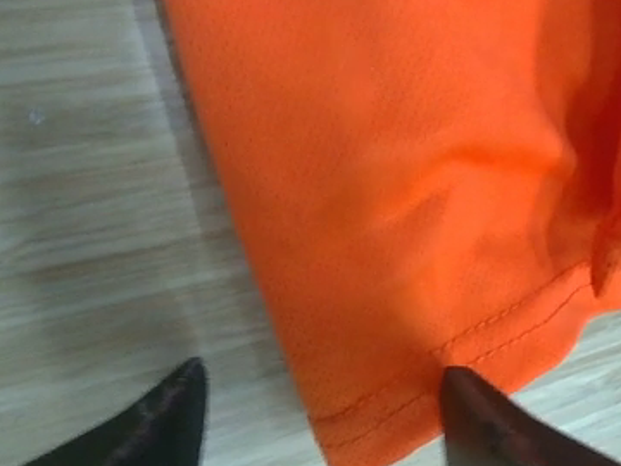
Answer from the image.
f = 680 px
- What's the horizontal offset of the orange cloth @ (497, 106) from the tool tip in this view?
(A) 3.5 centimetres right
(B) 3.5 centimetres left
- (A) 3.5 centimetres right
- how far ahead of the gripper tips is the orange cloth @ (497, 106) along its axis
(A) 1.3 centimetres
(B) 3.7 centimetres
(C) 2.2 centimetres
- (B) 3.7 centimetres
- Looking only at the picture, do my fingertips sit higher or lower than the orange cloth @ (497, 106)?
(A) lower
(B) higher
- (A) lower
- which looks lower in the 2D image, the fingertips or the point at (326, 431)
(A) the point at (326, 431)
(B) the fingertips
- (A) the point at (326, 431)
